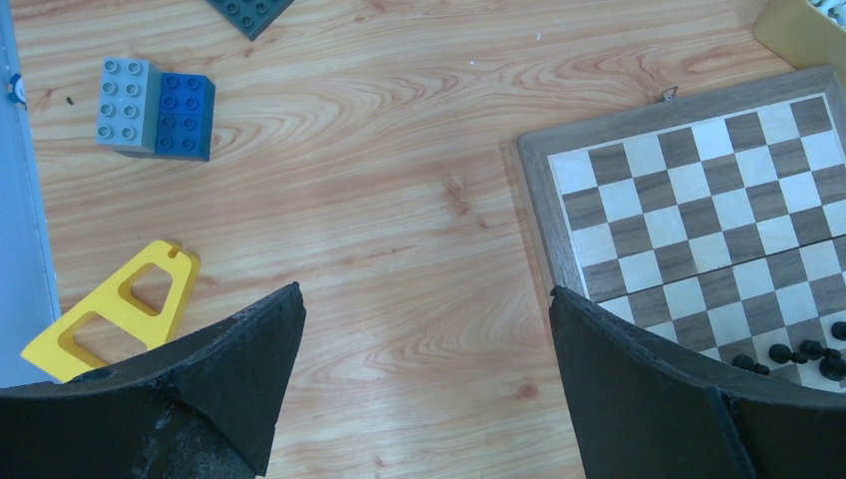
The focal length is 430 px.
Measured against the claw, the yellow block located at x=54, y=351 lies left.
The fingertips would draw level with the yellow block located at x=54, y=351 after a forward move of 53 millimeters.
The gap from the gripper tips to the square wooden chessboard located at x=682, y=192 is around 292 millimeters.
